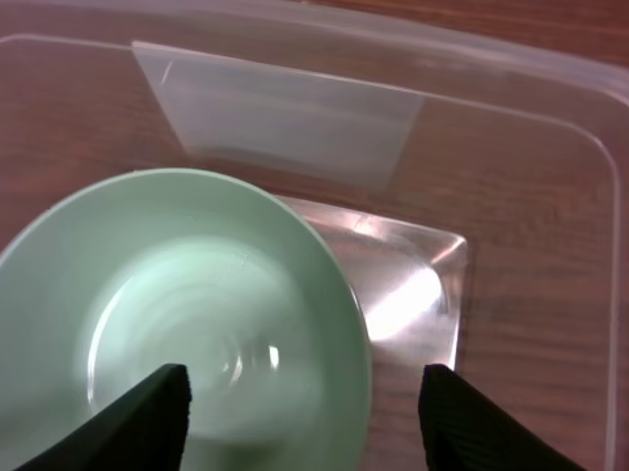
whats the distance gripper tips -> the container at <509, 144>
Report lengths in millimeters. Tell me briefly.
156 millimeters.
